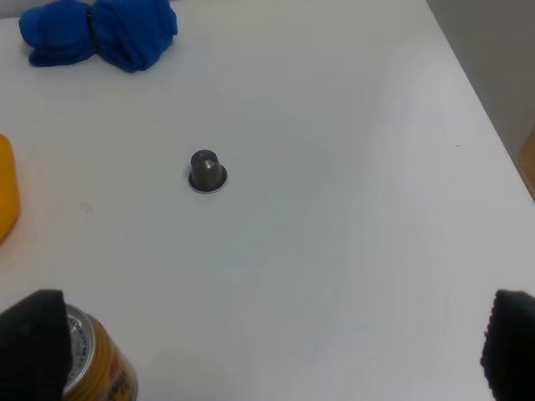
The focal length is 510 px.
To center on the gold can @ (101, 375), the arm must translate left.
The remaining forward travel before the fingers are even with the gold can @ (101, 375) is 134 mm.
